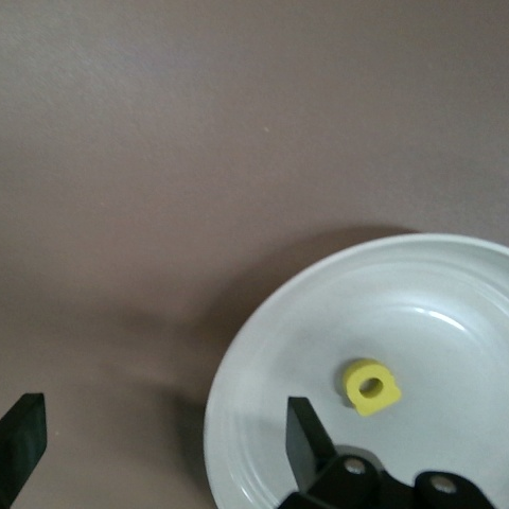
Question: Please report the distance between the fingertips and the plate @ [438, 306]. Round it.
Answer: 14 centimetres

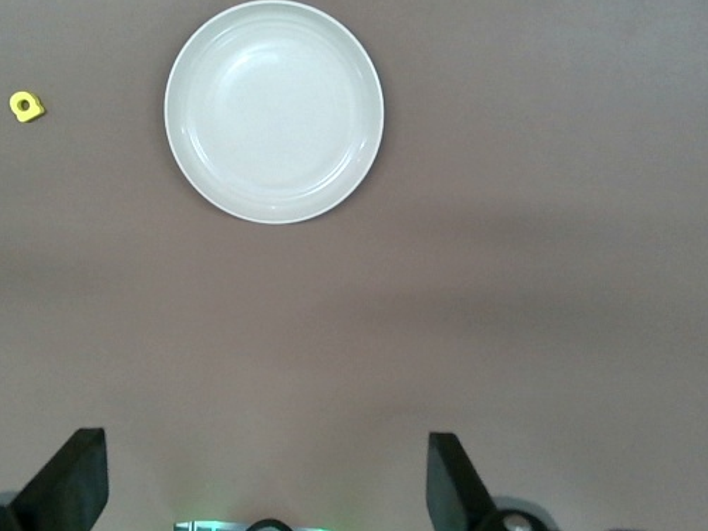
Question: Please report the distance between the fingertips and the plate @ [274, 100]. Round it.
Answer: 40 centimetres

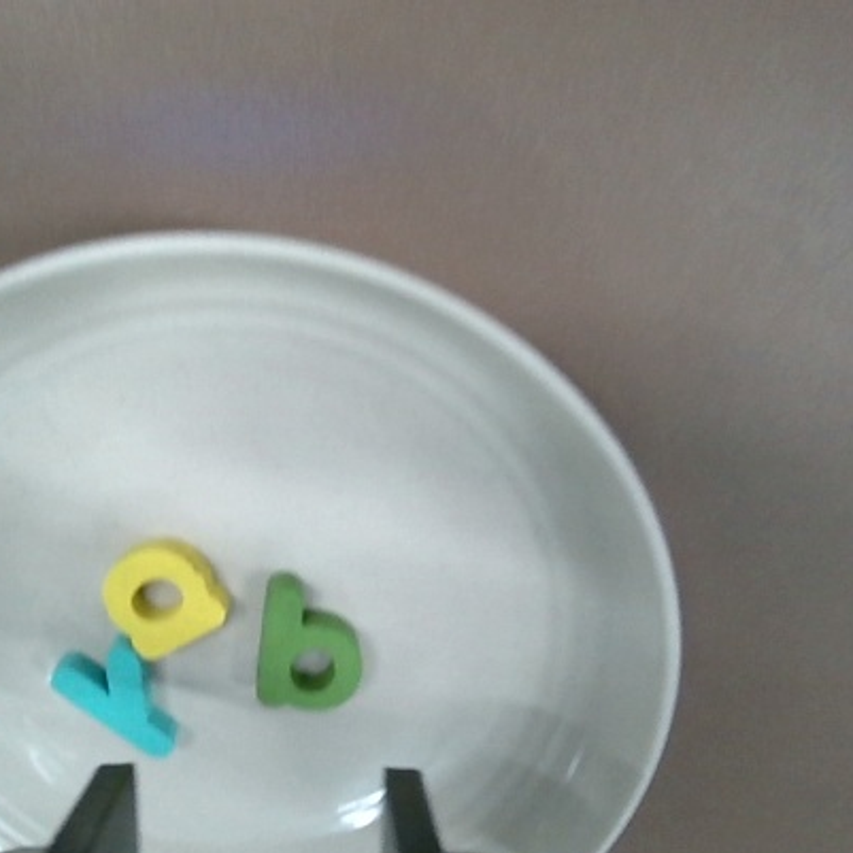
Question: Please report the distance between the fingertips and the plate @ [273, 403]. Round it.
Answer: 8 centimetres

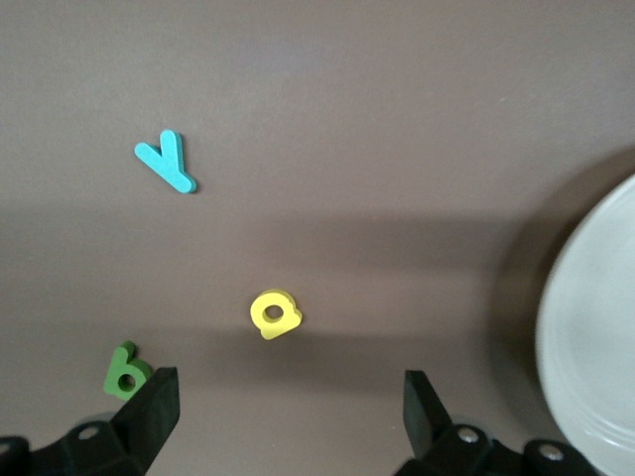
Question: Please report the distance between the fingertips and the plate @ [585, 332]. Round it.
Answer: 17 centimetres

